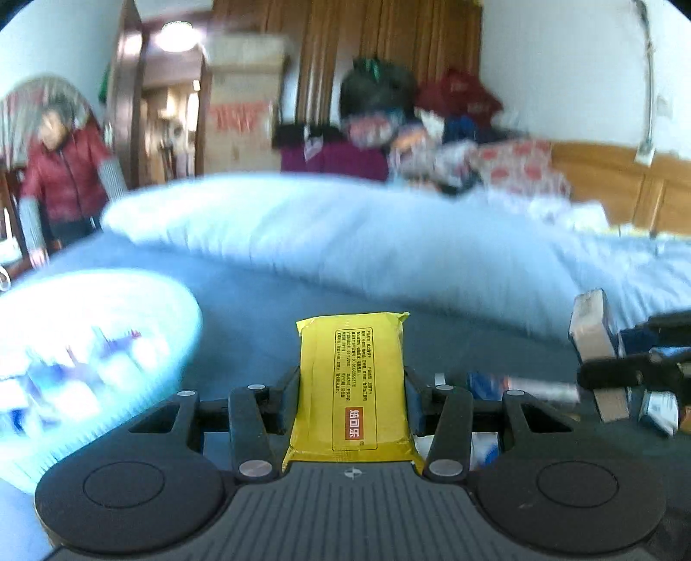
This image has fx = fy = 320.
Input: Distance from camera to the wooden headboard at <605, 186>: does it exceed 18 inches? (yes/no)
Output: yes
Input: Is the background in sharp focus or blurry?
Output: blurry
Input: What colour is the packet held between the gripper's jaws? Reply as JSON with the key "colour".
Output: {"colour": "yellow"}
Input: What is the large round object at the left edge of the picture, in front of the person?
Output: a basin holding small items
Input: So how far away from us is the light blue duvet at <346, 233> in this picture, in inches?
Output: approximately 25.7 inches
